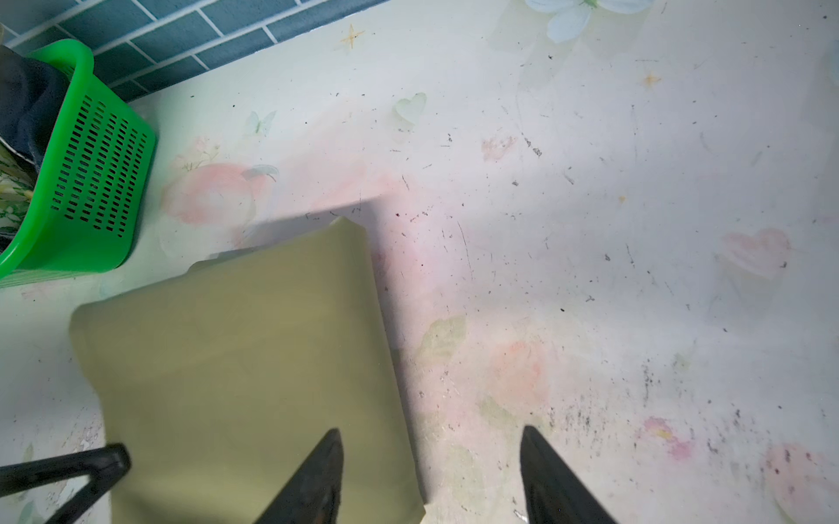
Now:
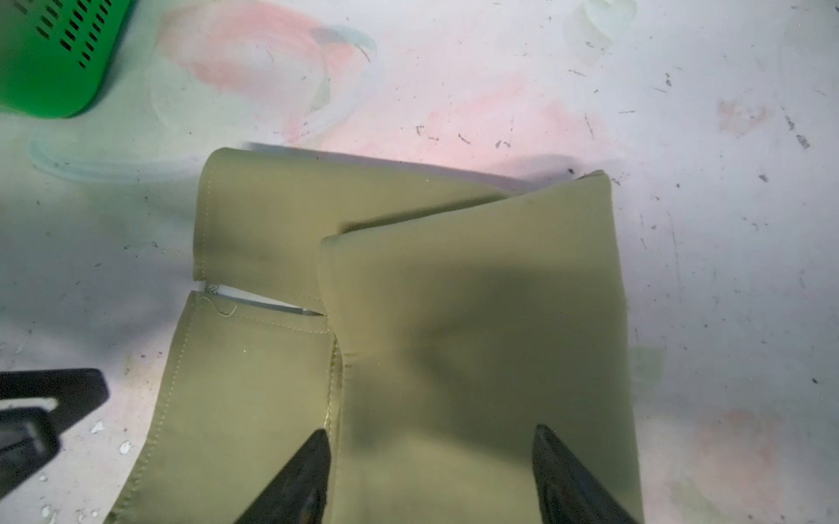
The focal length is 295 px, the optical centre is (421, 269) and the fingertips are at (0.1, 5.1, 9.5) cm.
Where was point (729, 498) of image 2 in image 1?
[516, 403]
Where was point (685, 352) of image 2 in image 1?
[478, 313]
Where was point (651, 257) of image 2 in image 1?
[451, 256]
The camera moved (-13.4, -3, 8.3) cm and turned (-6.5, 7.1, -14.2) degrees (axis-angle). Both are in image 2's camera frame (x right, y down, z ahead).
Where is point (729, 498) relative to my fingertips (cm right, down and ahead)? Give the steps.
Same point in image 1: (516, 403)
Lens distortion: small
Corrected for the turn = (516, 403) rotated by (6.5, -7.1, 14.2) degrees = (445, 375)
Parallax in x = 445 - 729 = -284 px
Pixels from centre = 445 - 421 = 24 px
Depth = (focal length * move right - pixels from centre * move ahead) / parallax = (295 * (-13.4) - 24 * 8.3) / (-284) = (-3953 - 199.2) / (-284) = -4152.2 / (-284) = 14.6 cm
Right of the camera ≈ 15.3 cm
Down from the camera ≈ 10.6 cm
Offset = (right, down, depth) - fingertips = (15.3, 10.6, 14.6) - (0.1, 5.1, 9.5) = (15.2, 5.5, 5.1) cm
If I closed now, would that point be between the fingertips? no
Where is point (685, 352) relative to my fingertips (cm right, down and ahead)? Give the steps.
Same point in image 1: (478, 313)
Lens distortion: small
Corrected for the turn = (478, 313) rotated by (6.5, -7.1, 14.2) degrees = (433, 287)
Parallax in x = 433 - 685 = -252 px
Pixels from centre = 433 - 421 = 12 px
Depth = (focal length * move right - pixels from centre * move ahead) / parallax = (295 * (-13.4) - 12 * 8.3) / (-252) = (-3953 - 99.6) / (-252) = -4052.6 / (-252) = 16.1 cm
Right of the camera ≈ 14.4 cm
Down from the camera ≈ 4.2 cm
Offset = (right, down, depth) - fingertips = (14.4, 4.2, 16.1) - (0.1, 5.1, 9.5) = (14.3, -0.9, 6.6) cm
If I closed now, would that point be between the fingertips? no
